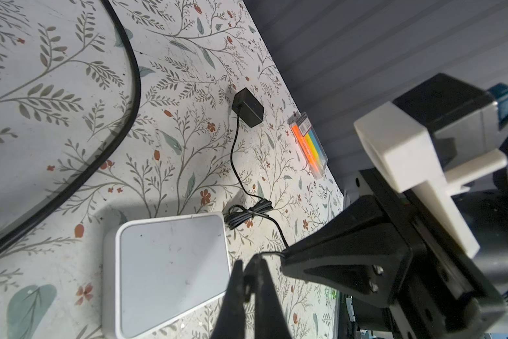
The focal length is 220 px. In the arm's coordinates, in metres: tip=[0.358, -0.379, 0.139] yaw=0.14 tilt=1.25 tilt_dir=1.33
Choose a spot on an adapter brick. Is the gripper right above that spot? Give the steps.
Adapter brick: at (247, 111)
Going straight down, the gripper lands at: (137, 289)
Gap right in the picture: about 0.108 m
Gap up in the picture: about 0.226 m
Picture right, in the arm's axes = (cos(yaw), sin(yaw)) = (cos(0.14), sin(0.14)) = (0.990, 0.140)
Picture up, in the arm's axes = (-sin(yaw), cos(yaw)) = (-0.140, 0.990)
Move = gap right * picture right + gap up * picture up = 0.108 * (0.990, 0.140) + 0.226 * (-0.140, 0.990) = (0.075, 0.239) m
Target = tip + move = (0.358, -0.379) + (0.075, 0.239) = (0.433, -0.140) m
Length of the move = sqrt(0.075^2 + 0.239^2) = 0.250 m
Lined up (within 0.02 m)? 0.250 >= 0.02, so no
